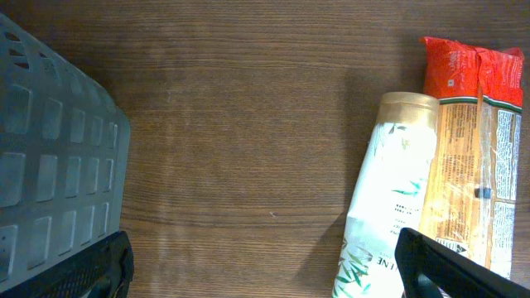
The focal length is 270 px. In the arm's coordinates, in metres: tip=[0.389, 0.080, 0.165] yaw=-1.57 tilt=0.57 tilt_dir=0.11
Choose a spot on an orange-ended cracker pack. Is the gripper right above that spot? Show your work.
Orange-ended cracker pack: pixel (474, 73)
Spot straight below the gripper: (276, 203)
Error right in the picture ≈ 0.171 m
Error up in the picture ≈ 0.116 m
Picture right, in the arm's axes = (cos(yaw), sin(yaw)) = (cos(-1.57), sin(-1.57)) = (0.001, -1.000)
Picture up, in the arm's axes = (-sin(yaw), cos(yaw)) = (1.000, 0.001)
Move = error right × picture right + error up × picture up = 0.171 × (0.001, -1.000) + 0.116 × (1.000, 0.001) = (0.116, -0.171) m
New position = tip + move = (0.389, 0.080) + (0.116, -0.171) = (0.505, -0.091) m
Length of the move = √(0.116² + (-0.171)²) = 0.207 m
Lined up (within 0.02 m)? 0.207 ≥ 0.02, so no
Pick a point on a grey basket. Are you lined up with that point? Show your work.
Grey basket: pixel (65, 129)
Spot straight below the gripper: (276, 203)
Error right in the picture ≈ -0.131 m
Error up in the picture ≈ 0.053 m
Picture right, in the arm's axes = (cos(yaw), sin(yaw)) = (cos(-1.57), sin(-1.57)) = (0.001, -1.000)
Picture up, in the arm's axes = (-sin(yaw), cos(yaw)) = (1.000, 0.001)
Move = error right × picture right + error up × picture up = -0.131 × (0.001, -1.000) + 0.053 × (1.000, 0.001) = (0.053, 0.131) m
New position = tip + move = (0.389, 0.080) + (0.053, 0.131) = (0.442, 0.211) m
Length of the move = √(0.053² + 0.131²) = 0.141 m
Lined up (within 0.02 m)? 0.141 ≥ 0.02, so no
